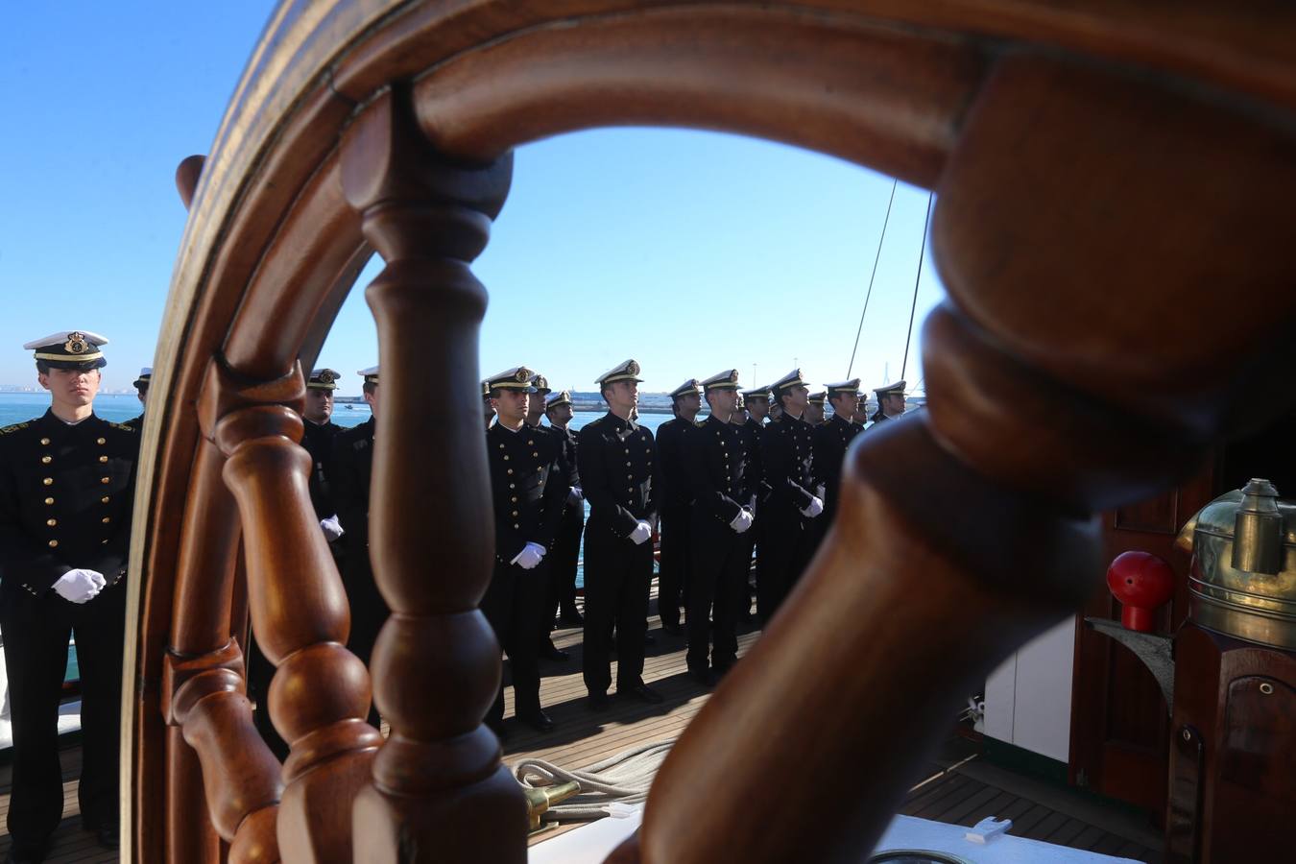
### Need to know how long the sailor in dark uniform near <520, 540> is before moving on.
About 1.56 meters

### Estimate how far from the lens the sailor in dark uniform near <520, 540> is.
About 4.68 meters

